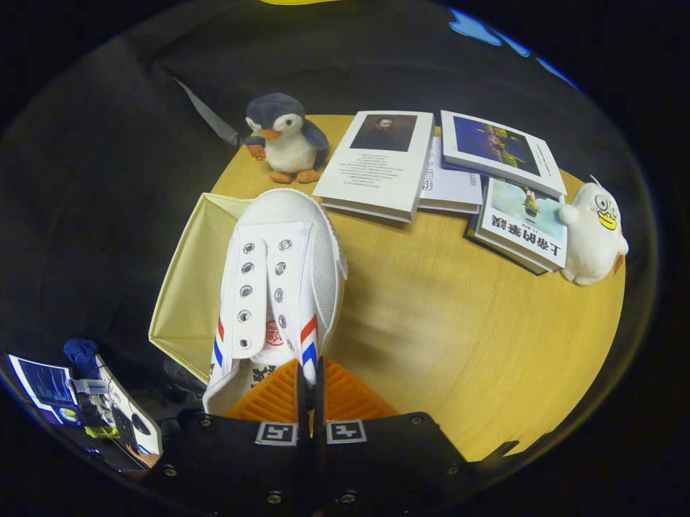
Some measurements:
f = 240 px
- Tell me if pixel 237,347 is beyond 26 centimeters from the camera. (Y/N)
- N
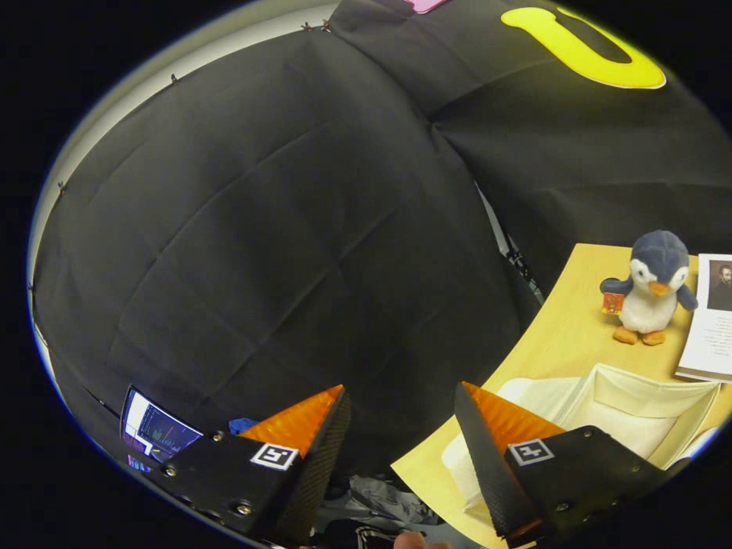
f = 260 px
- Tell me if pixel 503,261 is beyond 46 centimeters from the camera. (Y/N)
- Y
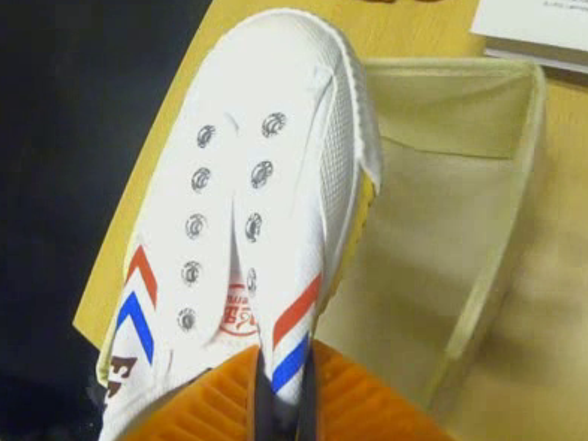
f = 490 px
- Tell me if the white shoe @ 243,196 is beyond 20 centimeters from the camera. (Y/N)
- N
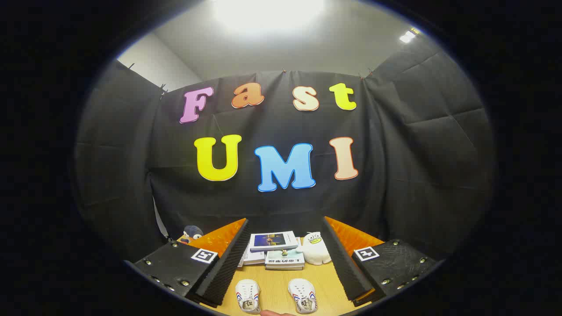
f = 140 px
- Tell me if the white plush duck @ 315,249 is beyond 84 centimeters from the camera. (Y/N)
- N
